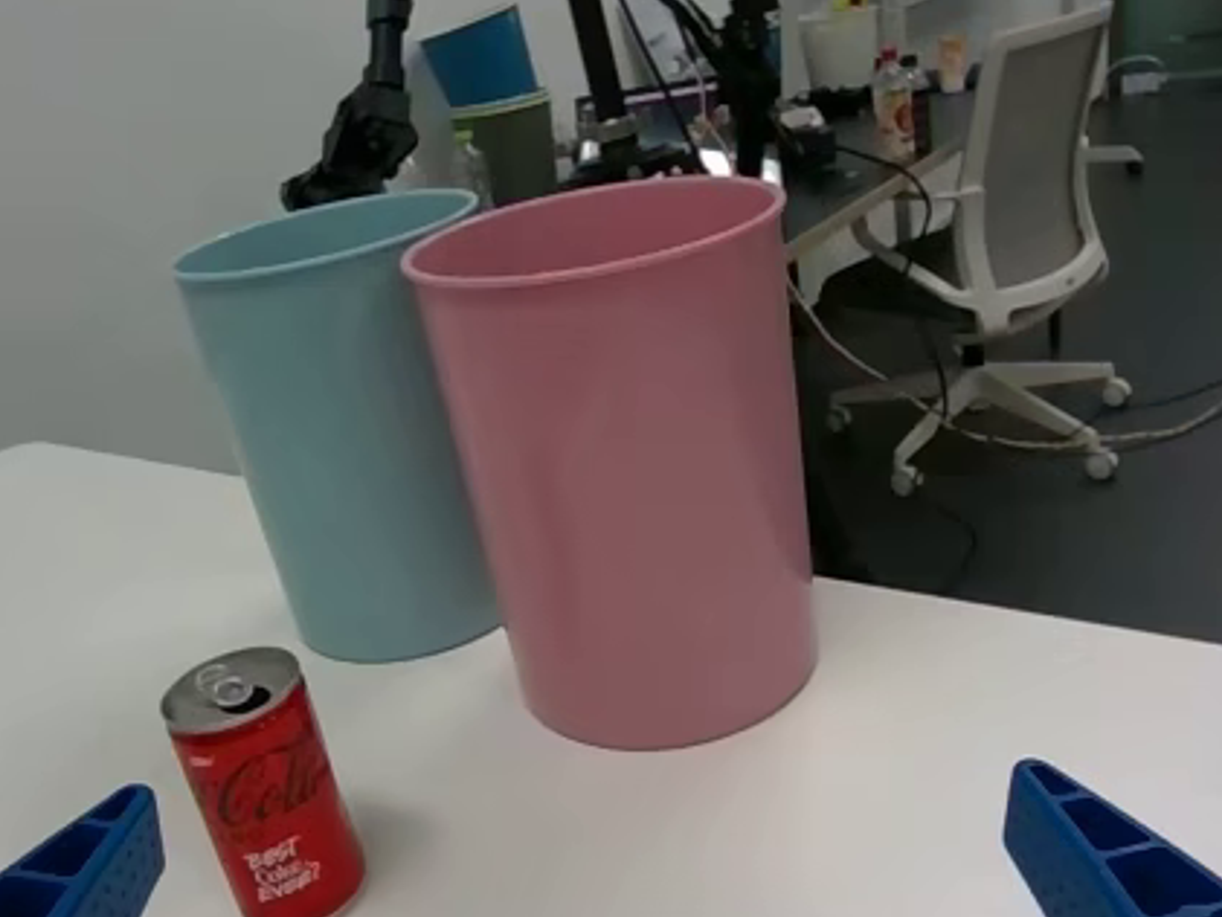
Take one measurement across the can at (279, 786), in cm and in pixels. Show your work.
Actual size ~ 4.8 cm
Edge pixels: (205, 815), (330, 768)
Size in pixels = sqrt((330 - 205)**2 + (815 - 768)**2) = 134 px
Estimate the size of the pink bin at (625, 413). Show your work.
Actual size ~ 26.6 cm
Edge pixels: (590, 190), (632, 746)
Size in pixels = sqrt((632 - 590)**2 + (746 - 190)**2) = 558 px
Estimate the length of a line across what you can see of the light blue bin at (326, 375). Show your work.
Actual size ~ 26.5 cm
Edge pixels: (322, 207), (369, 660)
Size in pixels = sqrt((369 - 322)**2 + (660 - 207)**2) = 455 px
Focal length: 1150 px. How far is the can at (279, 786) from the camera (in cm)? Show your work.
Distance = focal length * actual size / size in pixels = 1150 * 4.8 / 134 = 41.2 cm
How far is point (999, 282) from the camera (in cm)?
235.9
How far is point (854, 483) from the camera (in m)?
2.604
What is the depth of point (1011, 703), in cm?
49.6
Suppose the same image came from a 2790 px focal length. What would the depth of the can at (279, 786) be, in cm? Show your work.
Distance = focal length * actual size / size in pixels = 2790 * 4.8 / 134 = 99.9 cm
